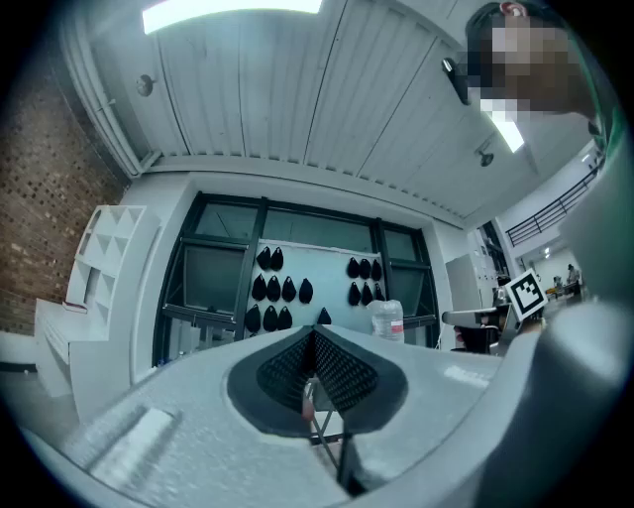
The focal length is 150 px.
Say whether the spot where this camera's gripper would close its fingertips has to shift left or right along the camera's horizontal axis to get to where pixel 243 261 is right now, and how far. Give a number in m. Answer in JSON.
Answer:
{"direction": "left", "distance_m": 0.742}

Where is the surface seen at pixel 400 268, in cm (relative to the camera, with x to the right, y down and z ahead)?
(127.0, 25.7, 196.6)

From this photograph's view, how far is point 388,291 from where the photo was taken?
1727mm

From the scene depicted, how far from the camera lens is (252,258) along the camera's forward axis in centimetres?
152.2

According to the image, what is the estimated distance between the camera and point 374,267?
1.871 m

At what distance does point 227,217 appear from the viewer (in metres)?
1.847

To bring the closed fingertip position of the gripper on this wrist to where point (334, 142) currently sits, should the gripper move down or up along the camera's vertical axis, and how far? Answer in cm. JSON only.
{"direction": "up", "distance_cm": 125.1}

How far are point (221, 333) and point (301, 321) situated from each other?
897 mm

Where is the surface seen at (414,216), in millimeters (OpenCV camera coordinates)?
(1634, -543, 2097)

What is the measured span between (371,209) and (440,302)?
175.0 centimetres

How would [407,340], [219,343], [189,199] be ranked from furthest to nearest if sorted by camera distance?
1. [407,340]
2. [189,199]
3. [219,343]

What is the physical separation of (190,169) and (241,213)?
909 millimetres

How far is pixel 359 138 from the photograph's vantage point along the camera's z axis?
4.467ft

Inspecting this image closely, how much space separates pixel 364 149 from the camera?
1.477m

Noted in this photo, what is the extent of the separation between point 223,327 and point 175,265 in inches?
35.15

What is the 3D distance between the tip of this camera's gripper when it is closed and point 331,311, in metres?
1.628

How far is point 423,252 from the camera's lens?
87.83 inches

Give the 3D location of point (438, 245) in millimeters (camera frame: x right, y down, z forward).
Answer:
(2014, -81, 1982)

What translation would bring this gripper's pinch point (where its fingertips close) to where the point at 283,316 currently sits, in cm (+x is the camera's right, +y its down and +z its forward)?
(-29.7, 60.3, 130.4)

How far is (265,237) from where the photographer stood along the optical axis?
73.45 inches

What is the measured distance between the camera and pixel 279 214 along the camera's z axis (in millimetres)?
2027

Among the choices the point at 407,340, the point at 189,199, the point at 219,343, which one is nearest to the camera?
the point at 219,343

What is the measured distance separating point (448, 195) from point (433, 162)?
886 millimetres

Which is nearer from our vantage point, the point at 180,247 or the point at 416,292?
the point at 180,247

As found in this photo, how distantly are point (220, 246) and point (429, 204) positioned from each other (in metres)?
3.198

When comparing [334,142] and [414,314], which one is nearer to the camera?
[334,142]

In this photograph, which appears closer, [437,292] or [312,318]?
[312,318]
